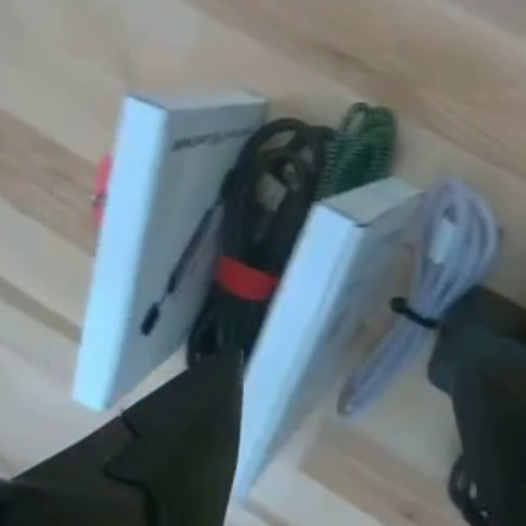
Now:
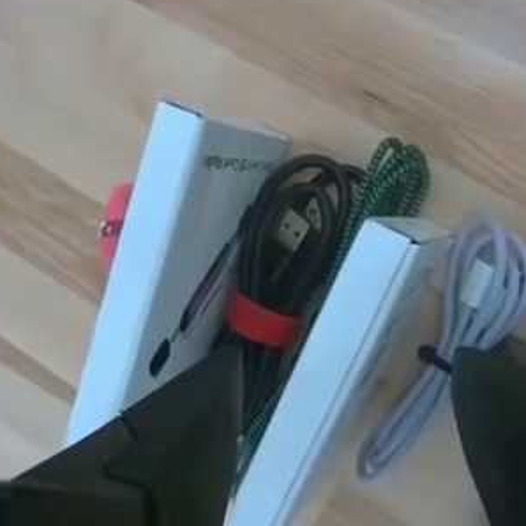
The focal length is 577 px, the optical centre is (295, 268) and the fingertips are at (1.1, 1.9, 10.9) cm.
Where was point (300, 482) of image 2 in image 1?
[281, 415]
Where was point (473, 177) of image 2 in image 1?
[441, 135]
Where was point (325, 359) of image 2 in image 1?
[286, 326]
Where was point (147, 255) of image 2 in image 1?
[127, 236]
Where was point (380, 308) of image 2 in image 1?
[330, 283]
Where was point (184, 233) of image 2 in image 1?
[160, 212]
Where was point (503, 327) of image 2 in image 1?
[467, 282]
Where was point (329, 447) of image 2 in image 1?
[304, 389]
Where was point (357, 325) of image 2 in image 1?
[313, 298]
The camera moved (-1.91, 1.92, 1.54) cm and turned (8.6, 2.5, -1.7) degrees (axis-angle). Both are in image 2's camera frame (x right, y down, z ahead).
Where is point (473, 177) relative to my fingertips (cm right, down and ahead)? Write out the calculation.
In image 1: (441, 135)
Lens distortion: small
Corrected for the turn = (441, 135) rotated by (-8.6, -2.5, 1.7) degrees = (414, 229)
Parallax in x = 414 - 473 = -59 px
Pixels from centre = 414 - 295 = 119 px
Depth = (focal length × move right - pixels from centre × move ahead) / parallax = (577 × (-1.91) - 119 × 1.54) / (-59) = (-1102.07 - 183.26) / (-59) = -1285.33 / (-59) = 21.8 cm
Right of the camera = (x - centre x) × depth / focal length = (473 - 295) × 21.8 / 577 = 6.7 cm
Down from the camera = (y - centre y) × depth / focal length = (177 - 268) × 21.8 / 577 = -3.4 cm
Offset = (right, down, depth) - fingertips = (6.7, -3.4, 21.8) - (1.1, 1.9, 10.9) = (5.6, -5.3, 10.9) cm
Between the fingers? no
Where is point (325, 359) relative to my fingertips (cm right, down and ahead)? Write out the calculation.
In image 1: (286, 326)
Lens distortion: small
Corrected for the turn = (286, 326) rotated by (-8.6, -2.5, 1.7) degrees = (257, 415)
Parallax in x = 257 - 325 = -68 px
Pixels from centre = 257 - 295 = -38 px
Depth = (focal length × move right - pixels from centre × move ahead) / parallax = (577 × (-1.91) - (-38) × 1.54) / (-68) = (-1102.07 - (-58.52)) / (-68) = -1043.55 / (-68) = 15.3 cm
Right of the camera = (x - centre x) × depth / focal length = (325 - 295) × 15.3 / 577 = 0.8 cm
Down from the camera = (y - centre y) × depth / focal length = (359 - 268) × 15.3 / 577 = 2.4 cm
Offset = (right, down, depth) - fingertips = (0.8, 2.4, 15.3) - (1.1, 1.9, 10.9) = (-0.3, 0.5, 4.4) cm
Between the fingers? no
